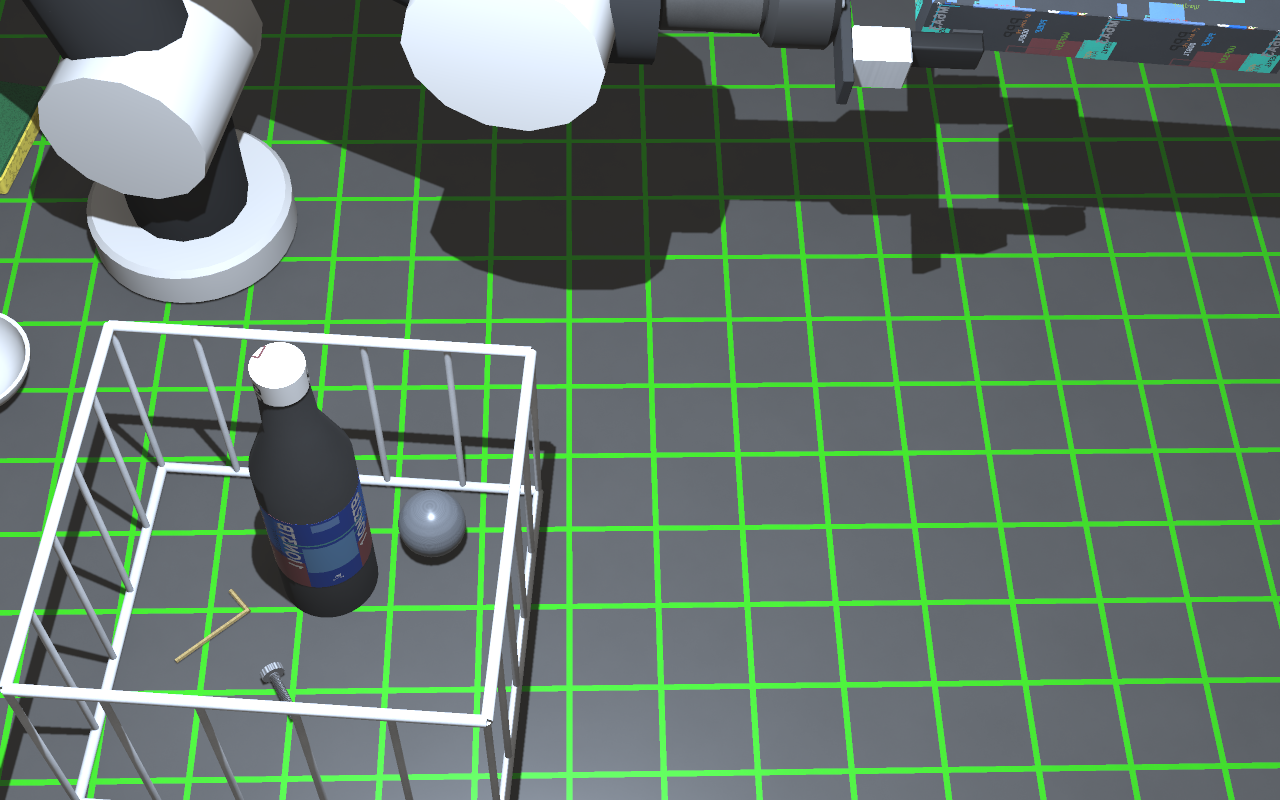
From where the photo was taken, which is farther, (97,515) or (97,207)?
(97,207)

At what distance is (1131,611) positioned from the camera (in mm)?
1130

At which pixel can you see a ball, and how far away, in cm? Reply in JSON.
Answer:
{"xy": [432, 523], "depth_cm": 111.0}

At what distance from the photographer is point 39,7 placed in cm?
107.1

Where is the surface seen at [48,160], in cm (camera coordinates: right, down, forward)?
(-43.9, -17.8, 132.4)

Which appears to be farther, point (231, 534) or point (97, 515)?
point (231, 534)

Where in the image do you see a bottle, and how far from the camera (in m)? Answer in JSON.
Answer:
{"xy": [308, 490], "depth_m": 0.997}

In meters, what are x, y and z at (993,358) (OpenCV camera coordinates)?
(0.246, -0.029, 1.239)

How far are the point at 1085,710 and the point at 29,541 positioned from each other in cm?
67.3

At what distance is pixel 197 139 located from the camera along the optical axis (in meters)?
1.11

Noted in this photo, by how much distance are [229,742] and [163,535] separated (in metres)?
0.15

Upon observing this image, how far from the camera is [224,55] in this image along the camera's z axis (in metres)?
1.14

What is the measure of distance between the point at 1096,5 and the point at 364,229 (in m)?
0.56

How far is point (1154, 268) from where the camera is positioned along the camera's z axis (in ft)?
4.22

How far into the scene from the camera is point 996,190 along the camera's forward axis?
4.349ft

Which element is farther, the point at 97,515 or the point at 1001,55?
the point at 1001,55

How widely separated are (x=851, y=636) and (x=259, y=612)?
0.37 m

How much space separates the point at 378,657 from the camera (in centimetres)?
110.1

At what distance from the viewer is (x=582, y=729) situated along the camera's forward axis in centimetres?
107.7
